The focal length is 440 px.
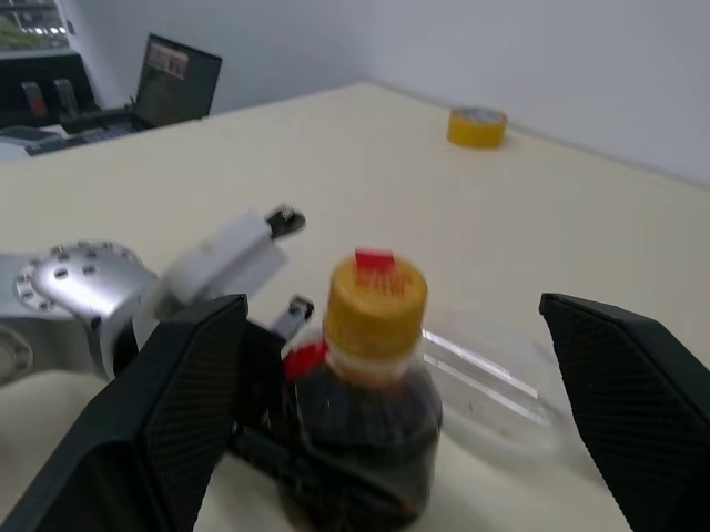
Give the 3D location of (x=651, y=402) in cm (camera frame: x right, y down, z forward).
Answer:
(4.6, 2.1, 6.7)

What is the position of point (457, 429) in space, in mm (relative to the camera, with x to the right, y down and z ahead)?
(69, 105, 282)

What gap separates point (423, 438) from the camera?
154 mm

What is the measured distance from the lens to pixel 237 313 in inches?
3.77

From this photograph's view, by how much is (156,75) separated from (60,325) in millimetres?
1051

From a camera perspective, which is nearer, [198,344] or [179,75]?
[198,344]

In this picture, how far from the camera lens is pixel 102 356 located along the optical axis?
0.641 ft

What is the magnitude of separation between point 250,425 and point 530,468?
0.577 feet

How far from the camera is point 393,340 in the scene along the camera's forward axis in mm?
127

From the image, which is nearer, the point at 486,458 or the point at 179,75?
the point at 486,458

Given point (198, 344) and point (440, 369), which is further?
point (440, 369)

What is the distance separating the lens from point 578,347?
0.09 meters

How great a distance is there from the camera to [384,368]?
0.14 metres

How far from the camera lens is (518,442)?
0.28 m

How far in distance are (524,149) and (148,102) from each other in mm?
890

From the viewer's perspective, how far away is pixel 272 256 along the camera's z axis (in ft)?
0.55

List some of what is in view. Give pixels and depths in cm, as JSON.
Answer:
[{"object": "yellow cap", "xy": [377, 293], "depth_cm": 12.4}]
